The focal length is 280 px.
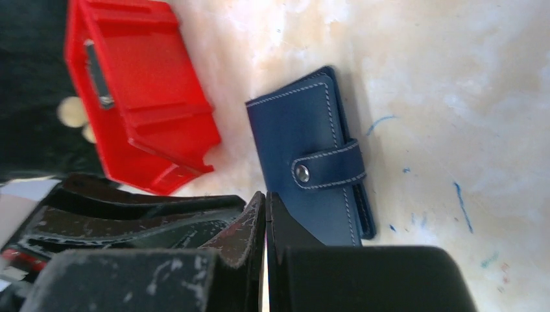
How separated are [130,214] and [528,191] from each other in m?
0.218

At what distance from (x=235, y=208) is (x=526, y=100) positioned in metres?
0.172

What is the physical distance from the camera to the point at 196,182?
32.0 cm

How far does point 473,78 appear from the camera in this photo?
11.3cm

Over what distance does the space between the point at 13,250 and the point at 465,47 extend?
0.756 feet

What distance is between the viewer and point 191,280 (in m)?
0.031

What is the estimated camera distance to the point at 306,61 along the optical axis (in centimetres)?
17.1

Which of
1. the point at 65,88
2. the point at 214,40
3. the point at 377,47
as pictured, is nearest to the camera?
the point at 377,47

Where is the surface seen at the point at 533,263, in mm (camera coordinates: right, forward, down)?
(106, 114, 43)

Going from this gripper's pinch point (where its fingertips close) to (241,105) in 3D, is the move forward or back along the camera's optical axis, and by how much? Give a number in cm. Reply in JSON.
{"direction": "forward", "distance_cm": 7.8}

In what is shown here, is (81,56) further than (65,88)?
No

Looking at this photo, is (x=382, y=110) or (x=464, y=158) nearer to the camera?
(x=464, y=158)

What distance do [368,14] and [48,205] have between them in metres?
0.213

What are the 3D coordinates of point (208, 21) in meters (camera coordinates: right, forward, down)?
(-0.056, 0.232, -0.113)

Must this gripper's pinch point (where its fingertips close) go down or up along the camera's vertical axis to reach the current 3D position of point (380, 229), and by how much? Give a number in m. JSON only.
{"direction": "down", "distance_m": 0.021}

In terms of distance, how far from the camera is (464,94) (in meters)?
0.117

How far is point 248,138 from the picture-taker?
9.07 inches

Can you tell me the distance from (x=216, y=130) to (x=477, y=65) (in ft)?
0.658

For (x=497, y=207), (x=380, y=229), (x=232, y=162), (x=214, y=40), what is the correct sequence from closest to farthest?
(x=497, y=207)
(x=380, y=229)
(x=214, y=40)
(x=232, y=162)

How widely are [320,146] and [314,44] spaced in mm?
60

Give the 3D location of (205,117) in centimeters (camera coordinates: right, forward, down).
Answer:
(-6.3, 25.3, -3.6)

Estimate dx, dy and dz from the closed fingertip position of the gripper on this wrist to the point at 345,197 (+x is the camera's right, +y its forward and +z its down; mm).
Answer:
(42, 5, 1)

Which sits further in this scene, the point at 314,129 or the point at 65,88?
the point at 65,88

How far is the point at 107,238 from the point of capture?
160mm

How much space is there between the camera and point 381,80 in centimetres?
14.1

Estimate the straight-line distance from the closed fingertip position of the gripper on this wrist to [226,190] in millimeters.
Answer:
136

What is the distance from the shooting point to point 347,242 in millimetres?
161
